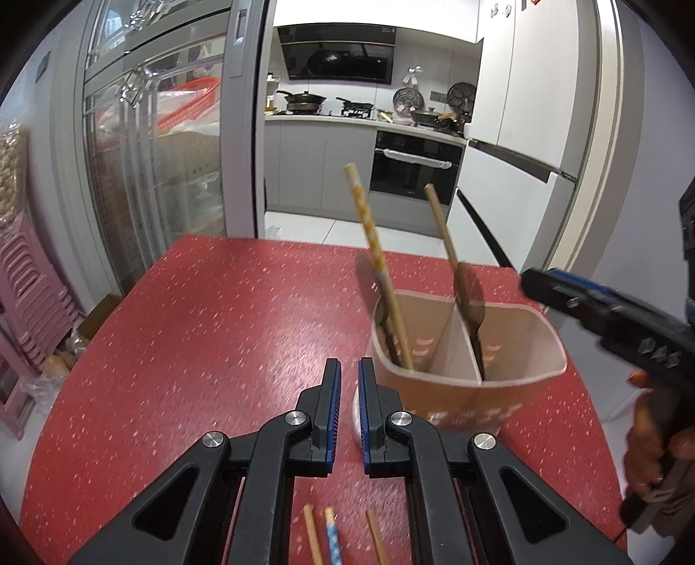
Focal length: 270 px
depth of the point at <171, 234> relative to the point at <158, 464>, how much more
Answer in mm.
439 millimeters behind.

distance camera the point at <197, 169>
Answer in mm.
Approximately 571 millimeters.

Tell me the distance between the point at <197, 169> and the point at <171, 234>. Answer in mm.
Around 192 millimeters.

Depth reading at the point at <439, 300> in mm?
The point at <439, 300> sits about 200 millimeters away.

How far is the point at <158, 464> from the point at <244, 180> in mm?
approx 477 millimeters

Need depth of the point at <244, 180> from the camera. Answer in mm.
The depth is 451 millimeters.

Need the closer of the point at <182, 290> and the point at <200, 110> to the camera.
The point at <182, 290> is closest.

